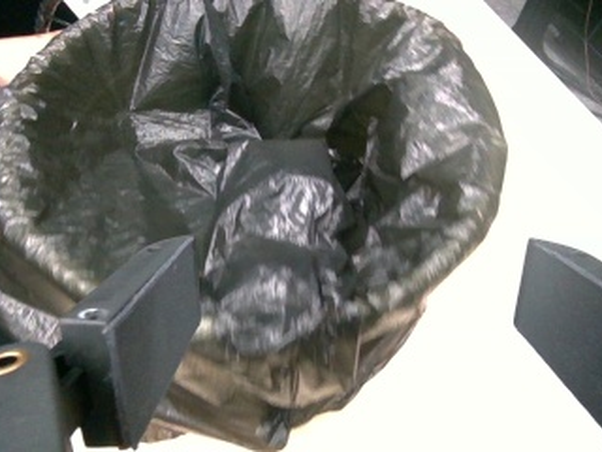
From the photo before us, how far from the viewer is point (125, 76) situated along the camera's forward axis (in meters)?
0.230

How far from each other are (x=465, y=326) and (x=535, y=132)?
0.854 feet

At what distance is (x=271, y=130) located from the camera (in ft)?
0.859

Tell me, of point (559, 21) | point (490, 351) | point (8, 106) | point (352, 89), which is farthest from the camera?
point (559, 21)

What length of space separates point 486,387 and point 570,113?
0.355 m

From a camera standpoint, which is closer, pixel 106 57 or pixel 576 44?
pixel 106 57

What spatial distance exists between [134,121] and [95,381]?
0.206 m

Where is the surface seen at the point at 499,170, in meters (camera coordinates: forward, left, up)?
(0.172, -0.085, 0.024)

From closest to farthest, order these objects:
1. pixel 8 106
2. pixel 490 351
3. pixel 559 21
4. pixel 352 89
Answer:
pixel 8 106 → pixel 352 89 → pixel 490 351 → pixel 559 21

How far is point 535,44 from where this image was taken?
4.875 ft

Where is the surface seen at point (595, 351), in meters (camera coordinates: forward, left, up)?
(0.072, -0.054, -0.023)

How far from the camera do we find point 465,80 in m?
0.192

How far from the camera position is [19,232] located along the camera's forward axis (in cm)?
15.8

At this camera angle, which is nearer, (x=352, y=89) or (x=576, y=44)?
(x=352, y=89)

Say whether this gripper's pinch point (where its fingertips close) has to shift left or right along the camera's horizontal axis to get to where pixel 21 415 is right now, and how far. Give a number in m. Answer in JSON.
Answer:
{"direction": "left", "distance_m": 0.047}

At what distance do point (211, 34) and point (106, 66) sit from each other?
6.1 cm

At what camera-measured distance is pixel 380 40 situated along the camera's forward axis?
0.225 m

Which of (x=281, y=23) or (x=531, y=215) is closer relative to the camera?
(x=281, y=23)

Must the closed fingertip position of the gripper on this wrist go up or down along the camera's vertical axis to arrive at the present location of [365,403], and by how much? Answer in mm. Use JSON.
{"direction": "down", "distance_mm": 126}

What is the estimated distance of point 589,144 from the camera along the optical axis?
1.472 ft

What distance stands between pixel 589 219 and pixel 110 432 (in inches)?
18.07

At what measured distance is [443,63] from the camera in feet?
0.655

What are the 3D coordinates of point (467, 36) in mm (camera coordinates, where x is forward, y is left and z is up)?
(545, -227, 257)

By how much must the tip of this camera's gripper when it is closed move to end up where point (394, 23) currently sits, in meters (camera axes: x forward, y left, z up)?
(0.109, -0.038, 0.117)

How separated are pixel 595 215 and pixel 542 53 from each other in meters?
1.407

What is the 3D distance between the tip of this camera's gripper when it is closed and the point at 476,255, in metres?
0.299

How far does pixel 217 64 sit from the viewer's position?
246 mm
